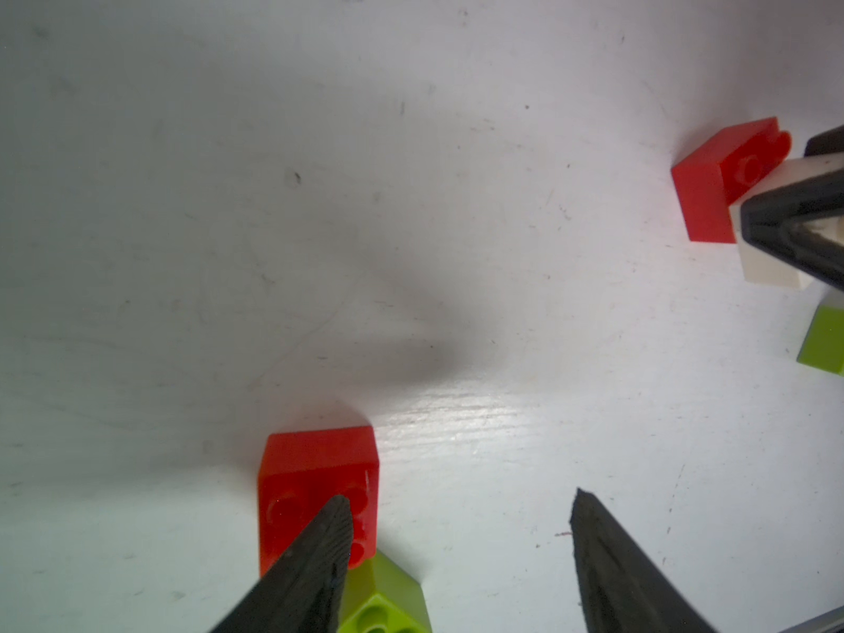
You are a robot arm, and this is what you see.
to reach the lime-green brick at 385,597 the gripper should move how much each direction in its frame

The fingertips need to go 0.026 meters left, 0.040 meters down and 0.000 meters forward.

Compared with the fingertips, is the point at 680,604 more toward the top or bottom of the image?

The point at 680,604 is nearer the bottom of the image than the fingertips.

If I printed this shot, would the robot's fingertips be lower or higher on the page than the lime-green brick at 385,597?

The robot's fingertips are higher in the shot.

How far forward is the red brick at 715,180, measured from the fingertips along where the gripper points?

0.068 meters from the fingertips.

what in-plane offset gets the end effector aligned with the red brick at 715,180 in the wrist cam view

Move the gripper 0.088 meters right and 0.070 meters up.

